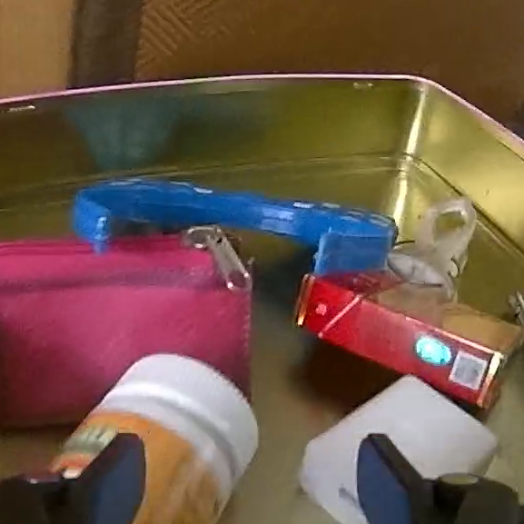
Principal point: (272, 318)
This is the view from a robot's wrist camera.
Find the pink wallet in the camera frame (x right, y down, z forward) and report its coordinates in inches.
[-2.0, 0.5, 8.7]
Report x, y, z in inches for the red cigarette pack, relative to the camera, with axes x right, y down, z forward.
[2.1, 0.6, 10.0]
